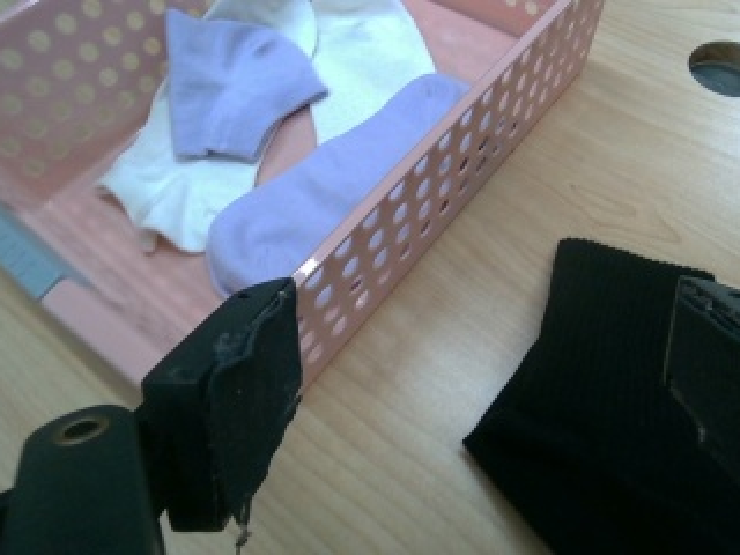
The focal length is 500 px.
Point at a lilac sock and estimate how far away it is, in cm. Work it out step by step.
Pixel: (241, 75)
Edge pixels: (169, 82), (324, 93)
Span in pixels = √((324 - 169)² + (93 - 82)²) = 155 px
Actual span ≈ 8.4 cm
Distance = focal length · actual span / span in pixels = 500 · 8.4 / 155 = 27.1 cm
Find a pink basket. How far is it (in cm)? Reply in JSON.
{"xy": [58, 70], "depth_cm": 25.2}
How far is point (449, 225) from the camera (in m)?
0.262
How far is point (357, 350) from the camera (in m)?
0.234
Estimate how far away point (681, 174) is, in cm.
27.0
